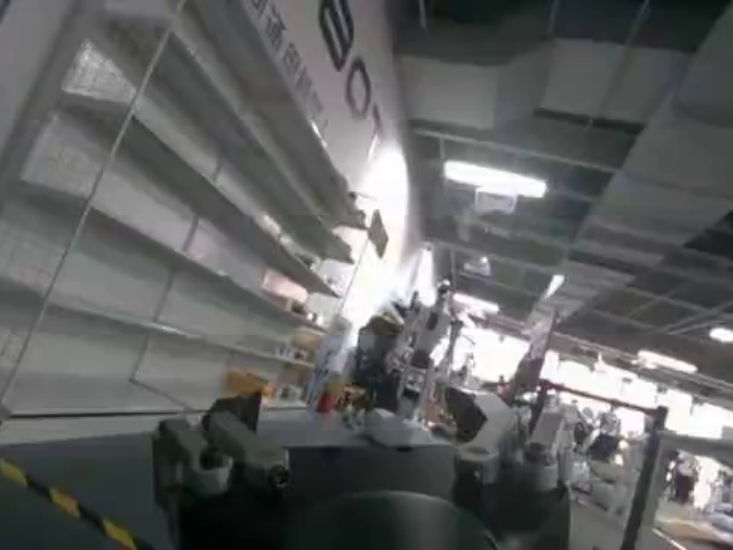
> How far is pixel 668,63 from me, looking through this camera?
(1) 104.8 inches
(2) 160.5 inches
(2)
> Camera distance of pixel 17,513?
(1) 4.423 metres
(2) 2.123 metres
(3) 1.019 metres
(3)
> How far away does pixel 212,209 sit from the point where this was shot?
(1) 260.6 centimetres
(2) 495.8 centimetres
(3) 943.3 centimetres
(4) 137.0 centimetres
(1)
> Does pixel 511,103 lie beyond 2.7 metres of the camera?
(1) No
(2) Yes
(2)
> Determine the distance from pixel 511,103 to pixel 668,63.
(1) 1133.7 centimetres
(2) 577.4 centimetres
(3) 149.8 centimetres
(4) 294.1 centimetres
(3)
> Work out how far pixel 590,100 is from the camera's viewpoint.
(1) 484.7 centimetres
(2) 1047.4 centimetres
(1)
